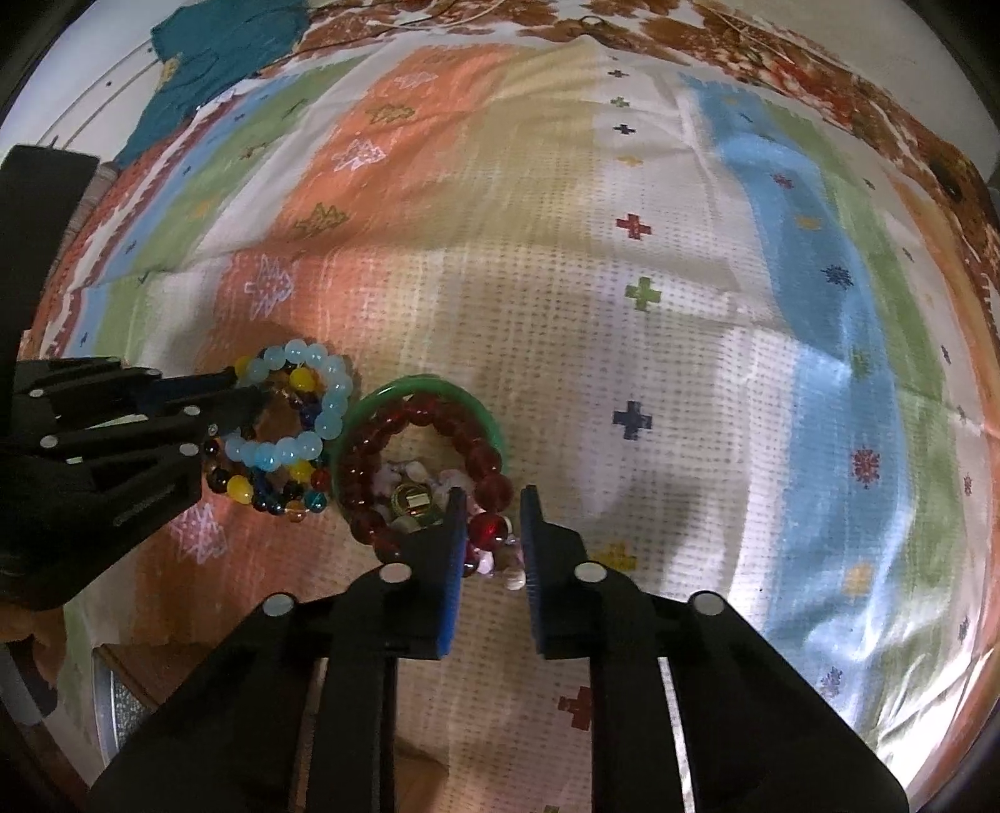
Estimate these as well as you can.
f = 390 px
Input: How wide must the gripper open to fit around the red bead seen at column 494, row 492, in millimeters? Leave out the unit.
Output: 13
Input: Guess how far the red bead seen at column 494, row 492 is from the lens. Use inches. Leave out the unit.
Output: 5.0
